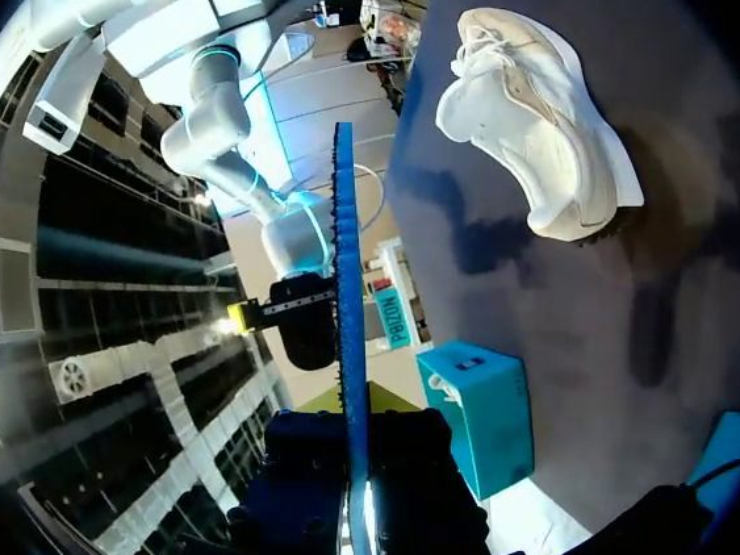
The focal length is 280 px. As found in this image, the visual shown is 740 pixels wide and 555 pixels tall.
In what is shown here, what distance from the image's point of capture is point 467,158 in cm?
44.8

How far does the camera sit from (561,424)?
0.339 metres

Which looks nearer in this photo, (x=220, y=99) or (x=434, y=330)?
(x=220, y=99)

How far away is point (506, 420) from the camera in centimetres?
43.8

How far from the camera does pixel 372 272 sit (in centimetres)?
215.4

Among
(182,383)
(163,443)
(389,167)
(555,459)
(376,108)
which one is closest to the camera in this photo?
(555,459)

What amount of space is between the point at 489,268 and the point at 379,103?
8.135ft

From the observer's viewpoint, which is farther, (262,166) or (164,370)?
(164,370)

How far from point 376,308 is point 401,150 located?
129.7 centimetres

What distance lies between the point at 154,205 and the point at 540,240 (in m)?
5.634

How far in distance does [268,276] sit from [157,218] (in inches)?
142.29

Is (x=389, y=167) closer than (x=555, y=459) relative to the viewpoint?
No

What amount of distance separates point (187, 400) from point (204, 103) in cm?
482.1

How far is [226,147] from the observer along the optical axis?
444 mm

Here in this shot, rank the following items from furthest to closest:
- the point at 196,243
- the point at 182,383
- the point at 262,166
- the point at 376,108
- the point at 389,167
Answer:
1. the point at 196,243
2. the point at 182,383
3. the point at 376,108
4. the point at 262,166
5. the point at 389,167

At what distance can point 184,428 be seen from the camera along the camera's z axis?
3257 millimetres

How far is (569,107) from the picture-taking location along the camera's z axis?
0.145m

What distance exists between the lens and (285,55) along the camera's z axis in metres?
2.161

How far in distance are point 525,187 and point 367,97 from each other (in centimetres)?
266.9

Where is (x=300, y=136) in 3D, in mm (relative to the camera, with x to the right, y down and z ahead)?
(-624, -1281, 2233)

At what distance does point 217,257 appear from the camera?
531.0 centimetres

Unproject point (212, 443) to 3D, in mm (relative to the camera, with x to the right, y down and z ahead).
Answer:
(-2775, 2971, 3704)

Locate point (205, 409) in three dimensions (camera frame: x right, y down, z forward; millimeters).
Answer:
(-2921, 2380, 3938)
